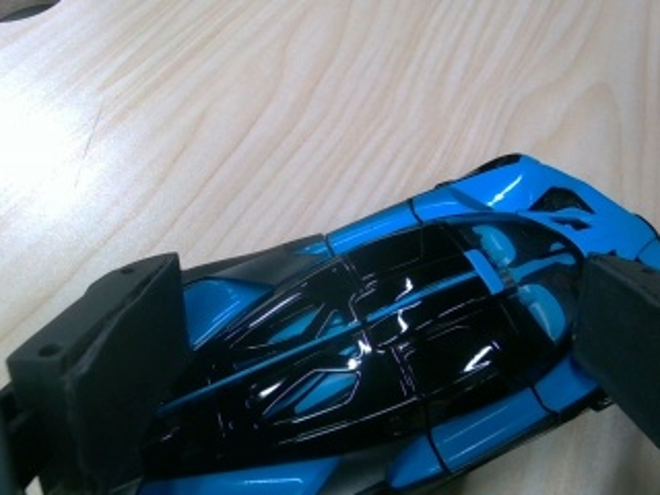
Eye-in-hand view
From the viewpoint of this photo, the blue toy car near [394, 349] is 9.3 cm away.
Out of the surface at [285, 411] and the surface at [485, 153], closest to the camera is the surface at [285, 411].
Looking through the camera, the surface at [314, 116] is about 17.5 cm away.
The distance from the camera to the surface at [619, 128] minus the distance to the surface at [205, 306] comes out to 7.4 cm.
